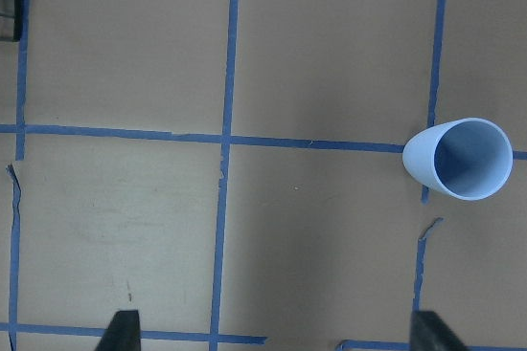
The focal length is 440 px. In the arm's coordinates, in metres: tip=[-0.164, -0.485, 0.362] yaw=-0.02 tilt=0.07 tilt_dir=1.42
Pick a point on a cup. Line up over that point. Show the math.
Cup: pixel (461, 158)
Spot straight below the gripper: (245, 199)
Offset right in the picture ≈ 0.244 m
Offset up in the picture ≈ 0.047 m
Picture right, in the arm's axes = (cos(yaw), sin(yaw)) = (cos(-0.02), sin(-0.02)) = (1.000, -0.020)
Picture up, in the arm's axes = (-sin(yaw), cos(yaw)) = (0.020, 1.000)
Move = offset right × picture right + offset up × picture up = 0.244 × (1.000, -0.020) + 0.047 × (0.020, 1.000) = (0.245, 0.042) m
Target = tip + move = (-0.164, -0.485) + (0.245, 0.042) = (0.081, -0.443) m
Length of the move = √(0.245² + 0.042²) = 0.249 m
Lined up before moving (within 0.02 m)? 0.249 ≥ 0.02, so no
